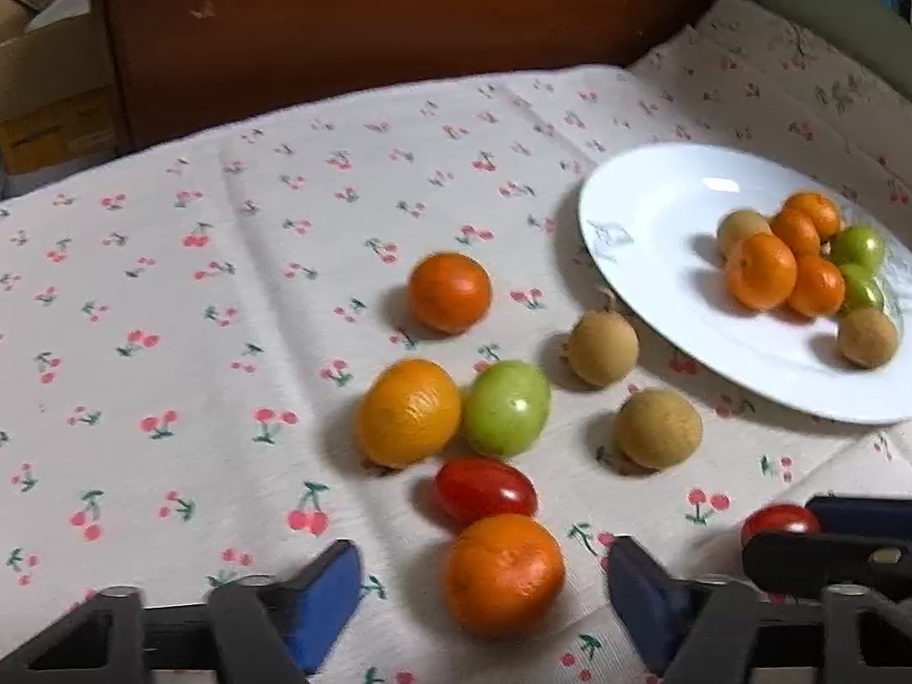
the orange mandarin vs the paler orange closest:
The orange mandarin.
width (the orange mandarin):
33 mm.
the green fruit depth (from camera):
197 mm.
